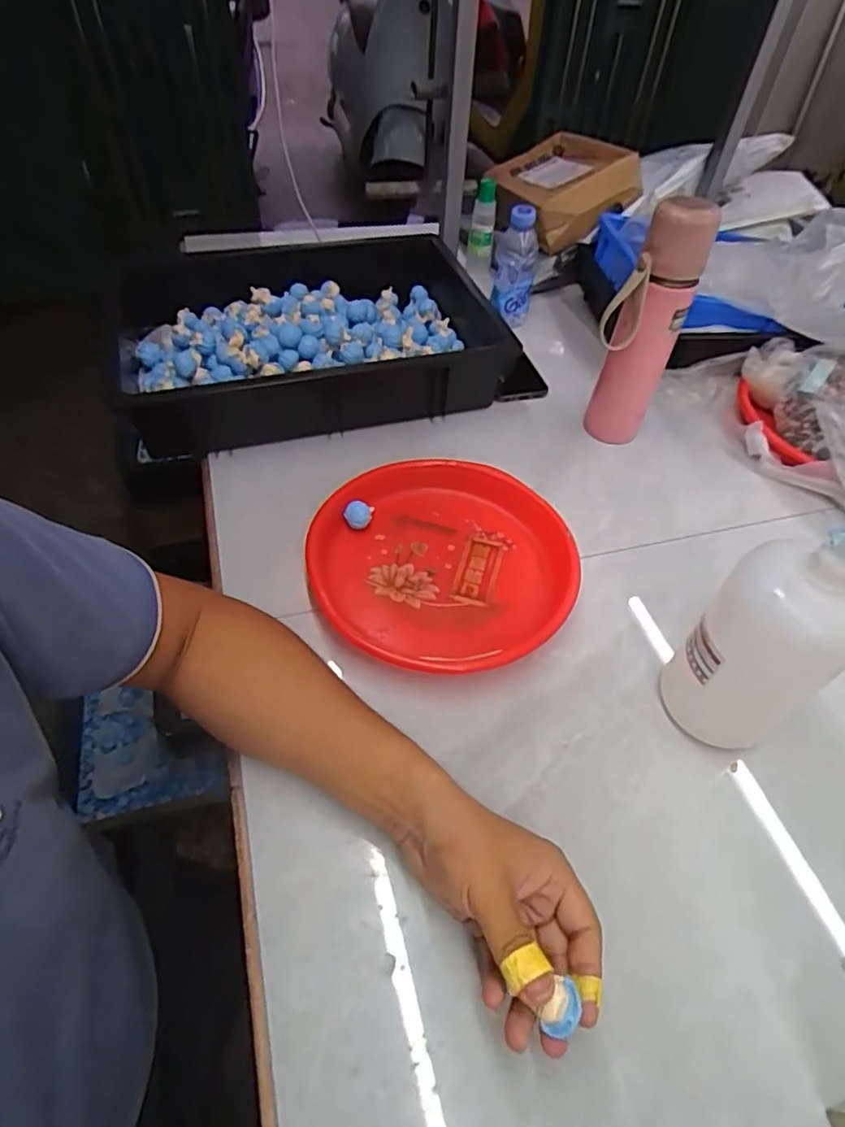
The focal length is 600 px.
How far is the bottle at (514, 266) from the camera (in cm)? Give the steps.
Endpoints: (526, 204), (510, 327)
Real size ≈ 17.8 cm
Size in the image = √((526 - 510)² + (327 - 204)²) = 124 px
Distance = focal length · real size / size in the image = 600 · 17.8 / 124 = 86.1 cm
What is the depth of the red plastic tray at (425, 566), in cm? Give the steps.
Endpoints: (305, 566), (581, 566)
Real size ≈ 27.0 cm
Size in the image = 581 - 305 = 276 px
Distance = focal length · real size / size in the image = 600 · 27.0 / 276 = 58.7 cm
